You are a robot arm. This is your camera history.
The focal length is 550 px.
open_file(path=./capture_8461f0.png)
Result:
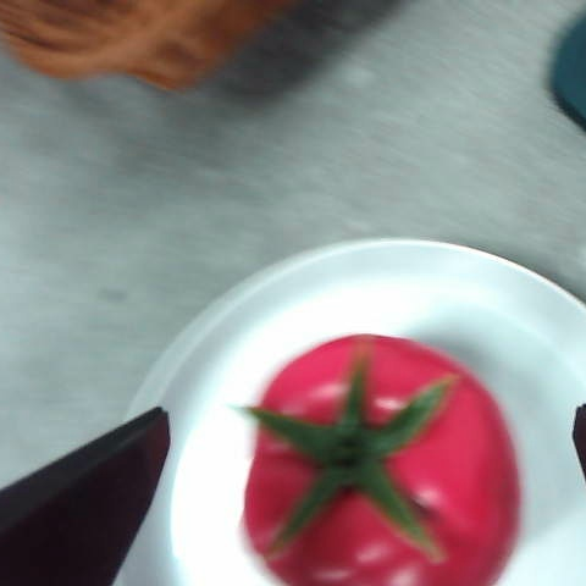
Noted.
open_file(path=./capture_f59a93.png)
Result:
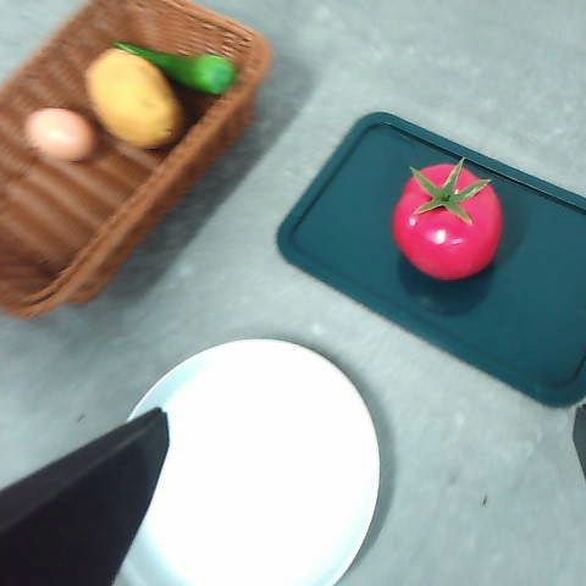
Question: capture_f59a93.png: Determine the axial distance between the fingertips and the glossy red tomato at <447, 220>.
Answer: 25.6 cm

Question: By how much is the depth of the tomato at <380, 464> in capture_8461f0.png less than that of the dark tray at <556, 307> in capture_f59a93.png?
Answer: 27.7 cm

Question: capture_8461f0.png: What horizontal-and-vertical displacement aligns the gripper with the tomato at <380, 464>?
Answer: right: 0.1 cm; down: 1.3 cm

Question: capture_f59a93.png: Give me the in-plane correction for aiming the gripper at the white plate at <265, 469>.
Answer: left: 7.4 cm; down: 18.1 cm

